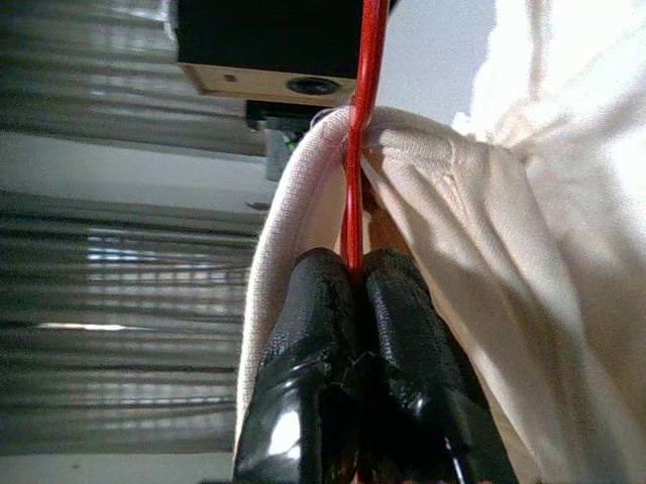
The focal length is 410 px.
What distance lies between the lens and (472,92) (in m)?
0.318

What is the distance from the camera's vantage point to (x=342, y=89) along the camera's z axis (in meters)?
0.872

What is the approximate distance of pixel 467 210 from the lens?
5.15 inches

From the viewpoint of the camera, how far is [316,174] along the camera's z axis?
0.343 feet

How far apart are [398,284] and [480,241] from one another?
0.066 metres

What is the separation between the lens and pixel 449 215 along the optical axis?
0.129 metres

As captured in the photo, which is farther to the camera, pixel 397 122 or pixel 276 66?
pixel 276 66

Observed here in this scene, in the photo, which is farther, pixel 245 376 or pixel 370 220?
pixel 370 220

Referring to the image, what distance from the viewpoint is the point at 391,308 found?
2.71 inches

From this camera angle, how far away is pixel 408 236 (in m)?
0.127

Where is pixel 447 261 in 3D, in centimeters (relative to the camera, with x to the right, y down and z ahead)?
(3.8, 0.7, 12.5)

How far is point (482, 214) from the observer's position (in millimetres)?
133

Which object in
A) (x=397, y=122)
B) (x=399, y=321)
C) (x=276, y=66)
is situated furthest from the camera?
(x=276, y=66)

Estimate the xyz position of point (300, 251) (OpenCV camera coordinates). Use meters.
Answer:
(-0.006, 0.003, 0.104)

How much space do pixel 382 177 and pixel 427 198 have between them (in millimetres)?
16

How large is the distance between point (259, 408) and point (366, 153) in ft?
0.263

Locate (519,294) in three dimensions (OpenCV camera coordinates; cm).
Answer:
(6.0, 1.7, 12.3)

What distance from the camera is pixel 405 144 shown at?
0.120 m

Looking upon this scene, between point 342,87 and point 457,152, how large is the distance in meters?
0.795

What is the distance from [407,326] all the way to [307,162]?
0.054 metres

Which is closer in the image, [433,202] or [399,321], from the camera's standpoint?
[399,321]

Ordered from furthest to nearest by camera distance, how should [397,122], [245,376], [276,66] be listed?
[276,66], [397,122], [245,376]

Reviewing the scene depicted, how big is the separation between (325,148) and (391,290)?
0.156 ft
